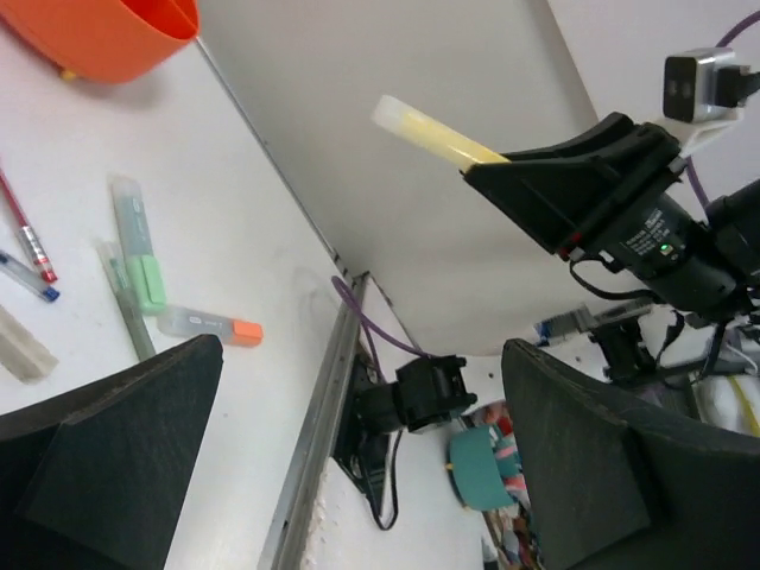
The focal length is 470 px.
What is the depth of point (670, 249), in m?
0.316
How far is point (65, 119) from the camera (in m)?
0.357
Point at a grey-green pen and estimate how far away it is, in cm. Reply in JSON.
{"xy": [109, 252], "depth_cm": 35.0}
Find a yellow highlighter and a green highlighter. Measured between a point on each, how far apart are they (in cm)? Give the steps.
Yellow highlighter: at (394, 115), depth ~ 30.0 cm
Green highlighter: at (144, 272), depth ~ 35.6 cm
Gap across the image ~ 21.5 cm
Depth gap = 35.6 - 30.0 = 5.6 cm
Distance = sqrt(gap across the image**2 + depth gap**2) = sqrt(21.5**2 + 5.6**2) = 22.2 cm
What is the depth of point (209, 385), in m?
0.141
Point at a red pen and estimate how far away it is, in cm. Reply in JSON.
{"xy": [27, 236], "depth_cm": 29.1}
